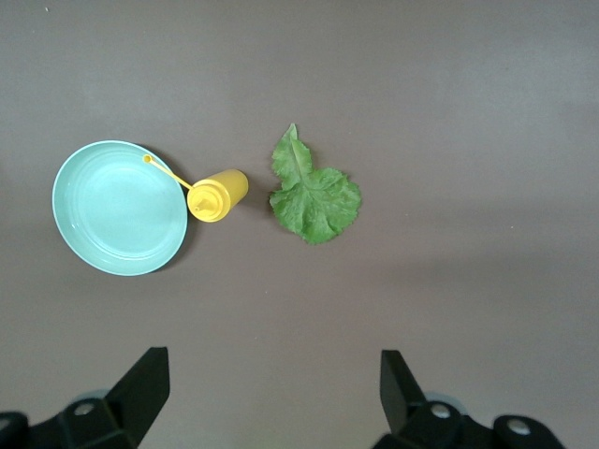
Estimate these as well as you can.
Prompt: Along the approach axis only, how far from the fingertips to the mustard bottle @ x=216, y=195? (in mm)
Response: 230 millimetres

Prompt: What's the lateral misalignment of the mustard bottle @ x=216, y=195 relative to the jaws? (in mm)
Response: left by 77 millimetres

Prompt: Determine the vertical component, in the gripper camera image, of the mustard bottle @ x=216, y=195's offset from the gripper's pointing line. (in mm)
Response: up by 67 millimetres

